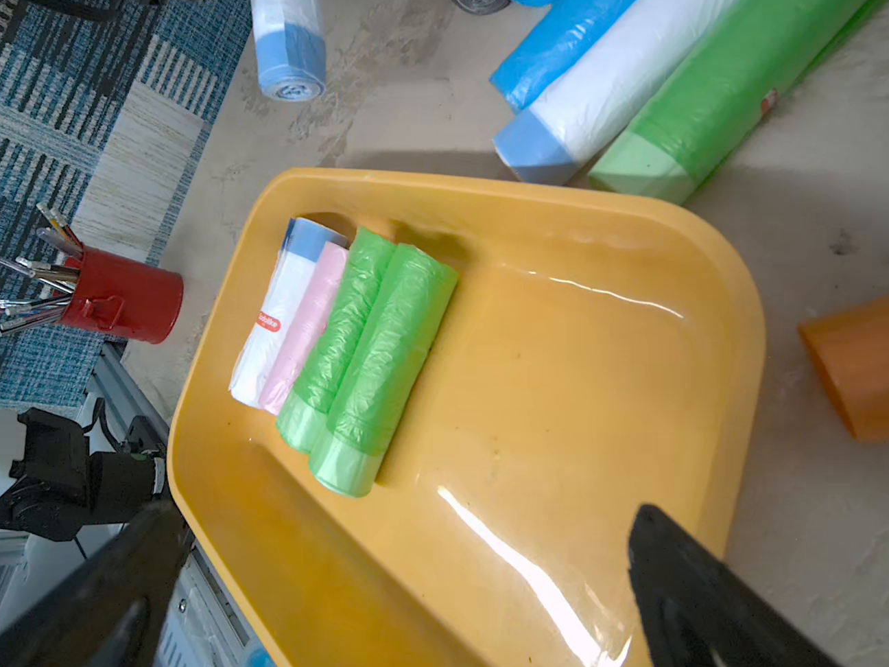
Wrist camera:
Does the shallow yellow-orange tray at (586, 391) lie left or right of the jaws? Answer: Right.
Does the blue roll at (591, 5) lie left or right of the jaws? Answer: Right.
How far should I advance the hand so its fingertips are level with the blue roll at (591, 5)? Answer: 243 mm.
Does the TCP fall short of the shallow yellow-orange tray after 300 mm along its heading? Answer yes or no. Answer: No.
Quick one: in the hand's frame, is the blue roll at (591, 5) up or down from the tool line, and how far? Answer: Up: 97 mm.
